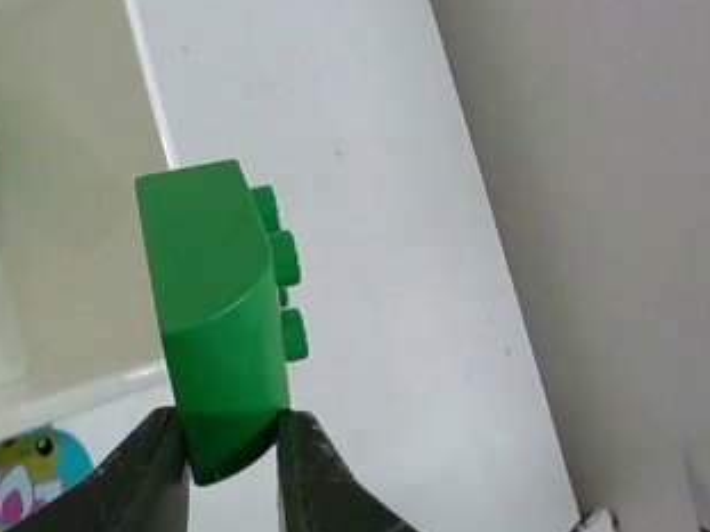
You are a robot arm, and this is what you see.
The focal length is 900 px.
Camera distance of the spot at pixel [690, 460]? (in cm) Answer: Around 19.5 cm.
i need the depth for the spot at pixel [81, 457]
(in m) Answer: Around 0.303 m.
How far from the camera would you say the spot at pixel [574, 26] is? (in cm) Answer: Around 66.3 cm.
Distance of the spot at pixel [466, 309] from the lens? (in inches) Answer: Around 24.2 in.
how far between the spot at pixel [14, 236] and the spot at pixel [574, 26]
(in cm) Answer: Around 46.9 cm.
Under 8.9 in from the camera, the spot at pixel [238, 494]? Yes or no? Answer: No.
